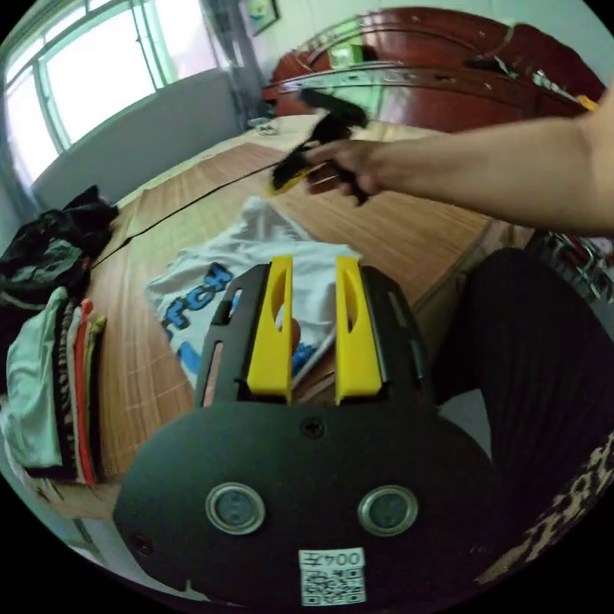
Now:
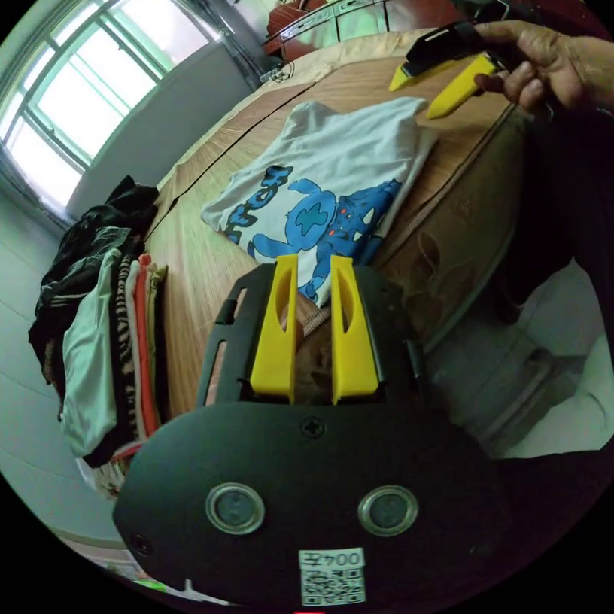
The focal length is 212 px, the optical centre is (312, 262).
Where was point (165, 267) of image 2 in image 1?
[104, 319]
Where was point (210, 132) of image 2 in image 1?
[185, 165]
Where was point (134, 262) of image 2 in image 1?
[77, 310]
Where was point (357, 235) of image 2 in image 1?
hidden
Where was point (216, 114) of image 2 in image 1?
[199, 143]
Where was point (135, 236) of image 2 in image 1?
[84, 259]
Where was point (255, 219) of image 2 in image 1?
[188, 323]
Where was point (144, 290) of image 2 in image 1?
[83, 343]
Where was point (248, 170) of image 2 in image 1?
[196, 253]
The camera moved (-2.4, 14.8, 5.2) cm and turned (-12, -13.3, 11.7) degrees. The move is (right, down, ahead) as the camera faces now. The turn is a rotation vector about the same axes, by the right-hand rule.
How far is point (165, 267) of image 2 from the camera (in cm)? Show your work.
Match in image 1: (104, 319)
Lens distortion: too large to triangulate
Estimated depth ≈ 50.7 cm
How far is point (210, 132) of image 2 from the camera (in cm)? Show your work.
Match in image 1: (185, 165)
Lens distortion: too large to triangulate
Estimated depth ≈ 134.0 cm
